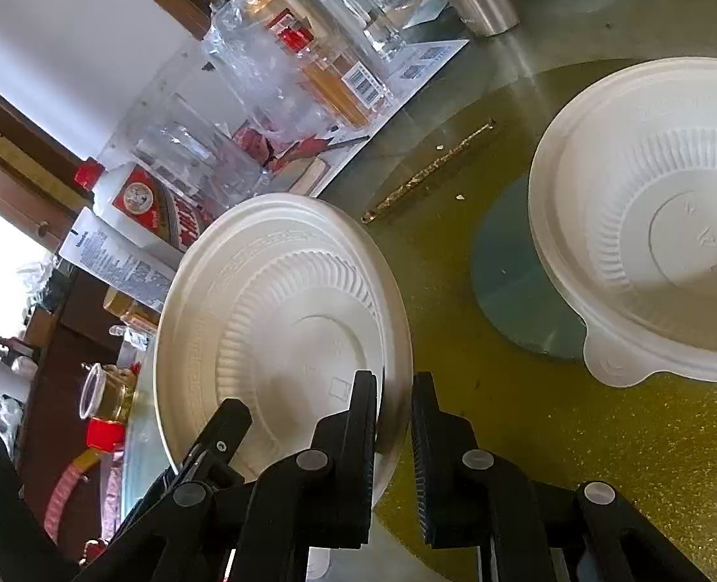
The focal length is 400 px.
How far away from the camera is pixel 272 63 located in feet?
1.058

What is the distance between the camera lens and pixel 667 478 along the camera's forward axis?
0.100m

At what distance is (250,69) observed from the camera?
325 mm

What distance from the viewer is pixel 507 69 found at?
276mm

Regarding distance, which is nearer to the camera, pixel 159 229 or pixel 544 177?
pixel 544 177

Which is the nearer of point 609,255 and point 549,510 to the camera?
point 549,510

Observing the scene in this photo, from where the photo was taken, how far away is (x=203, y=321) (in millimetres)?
197

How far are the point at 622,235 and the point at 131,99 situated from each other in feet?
5.849

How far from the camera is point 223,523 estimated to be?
2.67 inches

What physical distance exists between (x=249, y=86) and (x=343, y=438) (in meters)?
0.359

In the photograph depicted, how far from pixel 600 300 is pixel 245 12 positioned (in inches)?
14.94

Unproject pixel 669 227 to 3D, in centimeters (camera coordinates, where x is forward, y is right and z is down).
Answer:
(13.2, 13.4, -2.8)

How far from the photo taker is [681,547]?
83 mm

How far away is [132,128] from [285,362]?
1738 mm

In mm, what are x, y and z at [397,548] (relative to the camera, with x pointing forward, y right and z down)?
(172, 18, 133)

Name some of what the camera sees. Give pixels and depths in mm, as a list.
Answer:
- cream bowl (709, 248): 115 mm
- gold glitter turntable (683, 461): 98 mm

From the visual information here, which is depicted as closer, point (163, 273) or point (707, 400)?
point (707, 400)

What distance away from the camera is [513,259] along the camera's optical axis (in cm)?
18.5
